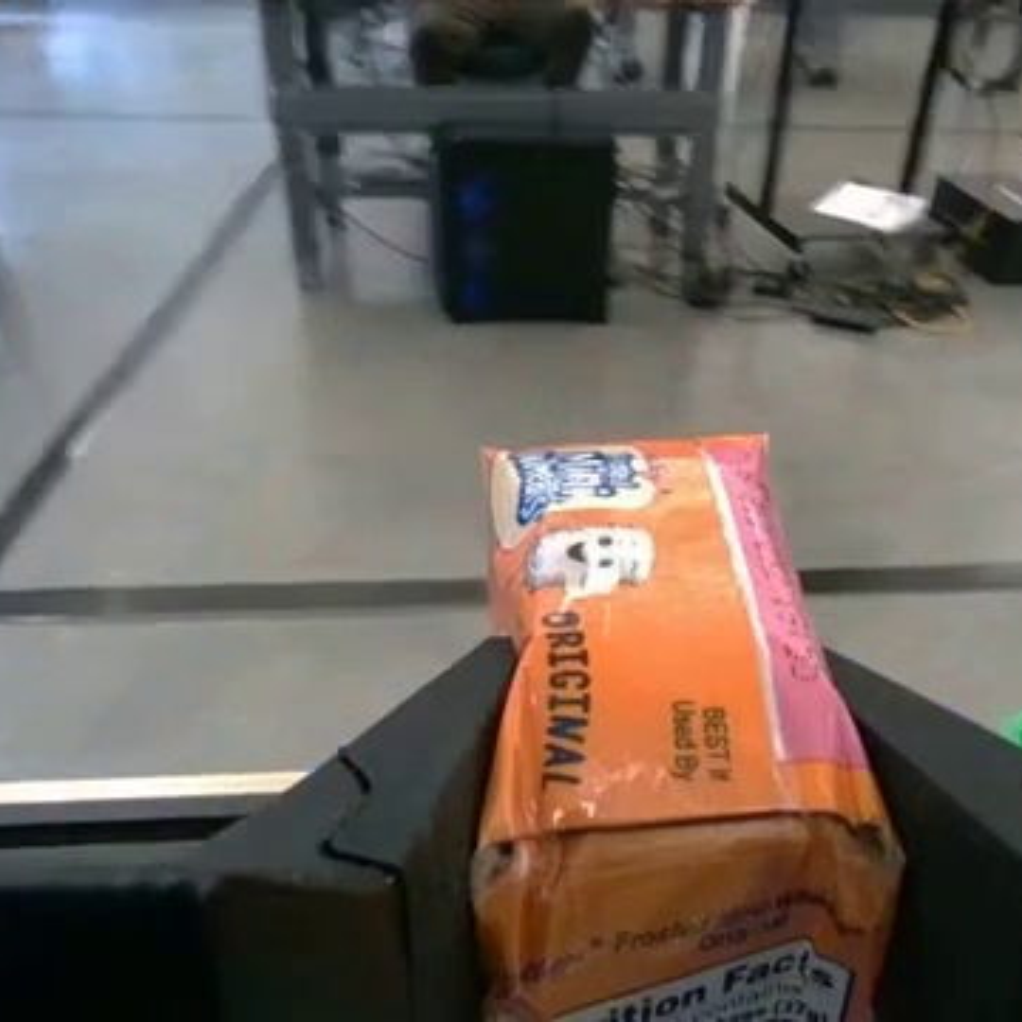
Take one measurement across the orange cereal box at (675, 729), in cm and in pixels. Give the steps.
Actual span ≈ 3.1 cm
Endpoints: (501, 729), (853, 729)
Span in pixels = 853 − 501 = 352 px
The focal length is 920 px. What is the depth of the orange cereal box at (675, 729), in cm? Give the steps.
Distance = focal length × actual span ÷ span in pixels = 920 × 3.1 ÷ 352 = 8.1 cm
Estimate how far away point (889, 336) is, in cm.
253.7
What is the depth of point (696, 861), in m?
0.074
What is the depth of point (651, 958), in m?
0.075
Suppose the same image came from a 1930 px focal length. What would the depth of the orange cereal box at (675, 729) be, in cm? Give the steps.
Distance = focal length × actual span ÷ span in pixels = 1930 × 3.1 ÷ 352 = 17.0 cm
